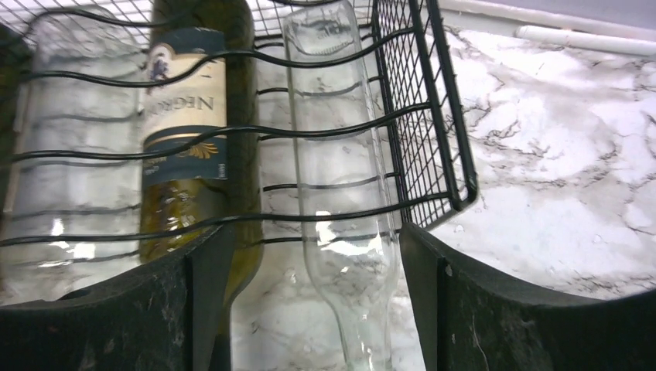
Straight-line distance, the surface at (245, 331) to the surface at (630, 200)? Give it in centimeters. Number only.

30.8

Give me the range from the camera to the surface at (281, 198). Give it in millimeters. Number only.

265

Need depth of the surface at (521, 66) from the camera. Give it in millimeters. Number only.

289

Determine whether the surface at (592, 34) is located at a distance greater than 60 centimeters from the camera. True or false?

false

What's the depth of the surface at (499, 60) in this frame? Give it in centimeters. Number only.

29.1

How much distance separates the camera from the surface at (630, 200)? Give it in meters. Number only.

0.256

